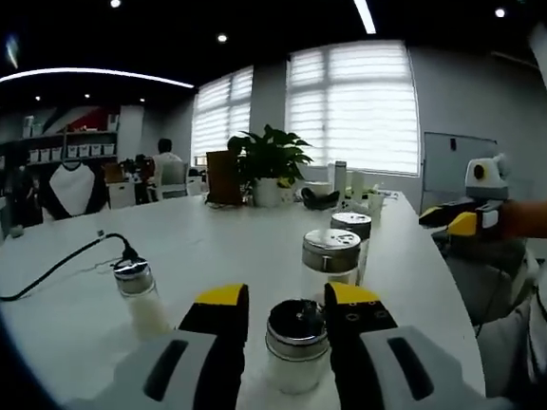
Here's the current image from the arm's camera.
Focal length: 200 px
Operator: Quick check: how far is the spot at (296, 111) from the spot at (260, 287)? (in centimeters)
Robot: 261.4
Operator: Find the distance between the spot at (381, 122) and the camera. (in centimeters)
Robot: 189.0
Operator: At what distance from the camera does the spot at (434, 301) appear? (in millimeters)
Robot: 197
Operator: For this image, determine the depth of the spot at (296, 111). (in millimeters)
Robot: 2481
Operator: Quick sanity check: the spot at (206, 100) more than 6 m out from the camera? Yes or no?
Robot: No
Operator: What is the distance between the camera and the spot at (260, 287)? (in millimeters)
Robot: 291
